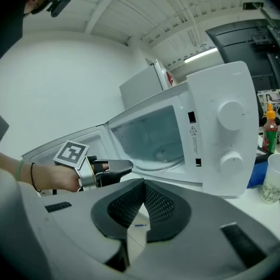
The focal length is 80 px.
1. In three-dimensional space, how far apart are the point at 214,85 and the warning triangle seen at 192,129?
9.1cm.
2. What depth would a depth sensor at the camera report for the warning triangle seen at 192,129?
14.9cm.
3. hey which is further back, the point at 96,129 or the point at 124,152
The point at 124,152.
